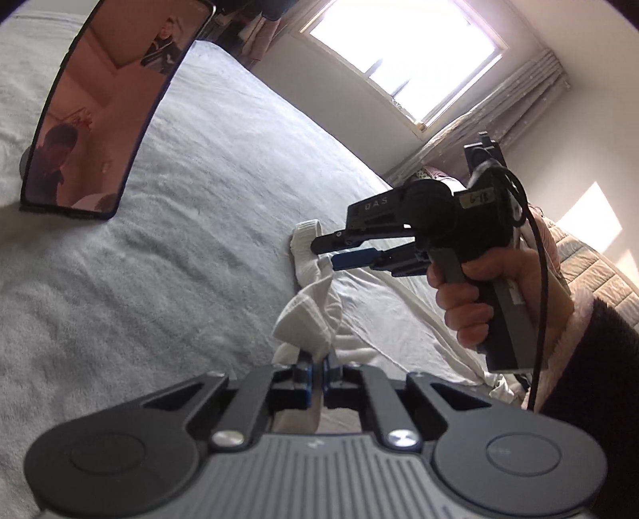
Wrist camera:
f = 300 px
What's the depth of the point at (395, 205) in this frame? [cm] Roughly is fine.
~18cm
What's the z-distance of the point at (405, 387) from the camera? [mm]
~92mm
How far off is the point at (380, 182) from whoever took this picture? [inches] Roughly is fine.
~52in
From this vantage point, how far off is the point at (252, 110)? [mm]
~639mm
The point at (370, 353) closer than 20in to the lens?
Yes
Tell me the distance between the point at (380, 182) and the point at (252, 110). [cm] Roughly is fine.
~83cm
